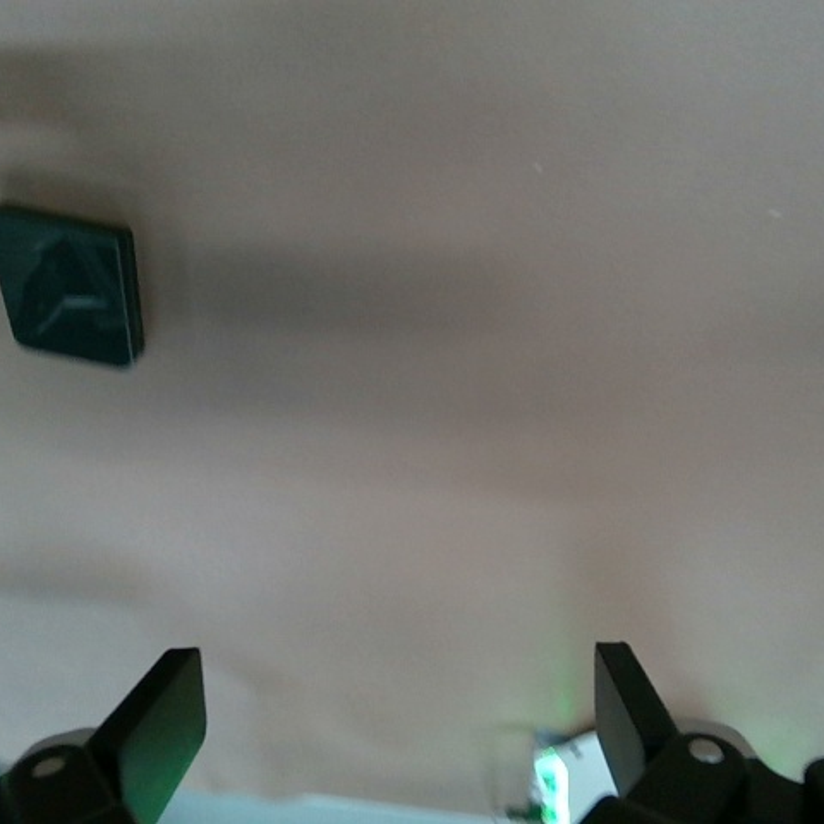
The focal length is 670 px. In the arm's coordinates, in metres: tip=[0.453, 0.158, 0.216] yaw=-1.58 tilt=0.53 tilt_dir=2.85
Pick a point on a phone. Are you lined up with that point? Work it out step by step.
Phone: at (66, 287)
Spot straight below the gripper: (484, 284)
Offset right in the image ≈ -0.224 m
Offset up in the image ≈ -0.003 m
Image right, in the arm's axes = (cos(yaw), sin(yaw)) = (cos(-1.58), sin(-1.58)) = (-0.009, -1.000)
Image up, in the arm's axes = (-sin(yaw), cos(yaw)) = (1.000, -0.009)
Move = offset right * image right + offset up * image up = -0.224 * (-0.009, -1.000) + (-0.003) * (1.000, -0.009) = (-0.001, 0.224) m
New position = tip + move = (0.453, 0.158) + (-0.001, 0.224) = (0.452, 0.382) m
Length of the move = sqrt((-0.001)^2 + 0.224^2) = 0.224 m
Lined up (within 0.02 m)? 0.224 >= 0.02, so no
